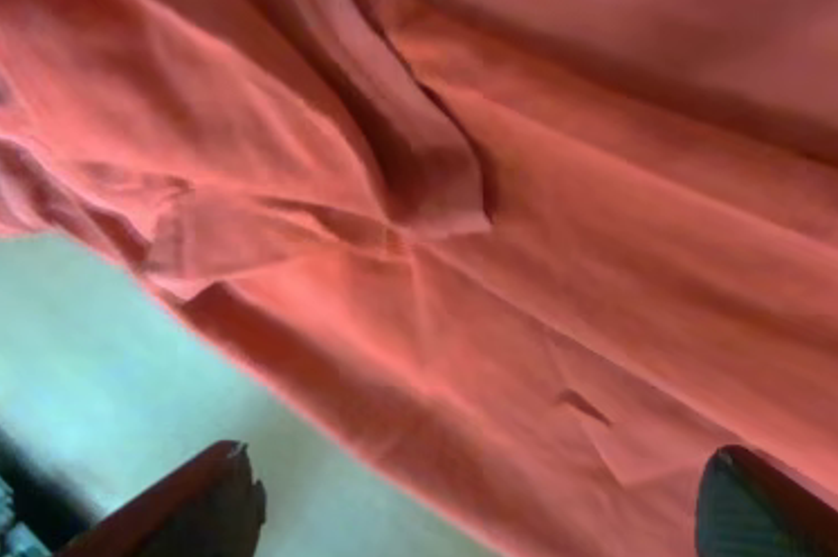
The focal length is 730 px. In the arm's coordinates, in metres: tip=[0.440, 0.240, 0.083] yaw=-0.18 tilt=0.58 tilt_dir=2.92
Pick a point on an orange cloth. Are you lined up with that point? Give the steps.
Orange cloth: pixel (605, 207)
Where the gripper would land: (662, 279)
Offset right in the picture ≈ -0.013 m
Offset up in the picture ≈ 0.012 m
Picture right, in the arm's axes = (cos(yaw), sin(yaw)) = (cos(-0.18), sin(-0.18)) = (0.984, -0.179)
Picture up, in the arm's axes = (-sin(yaw), cos(yaw)) = (0.179, 0.984)
Move = offset right · picture right + offset up · picture up = -0.013 · (0.984, -0.179) + 0.012 · (0.179, 0.984) = (-0.011, 0.014) m
New position = tip + move = (0.440, 0.240) + (-0.011, 0.014) = (0.429, 0.254) m
Distance to move = √((-0.011)² + 0.014²) = 0.018 m
Lined up (within 0.02 m)? 0.018 < 0.02, so yes
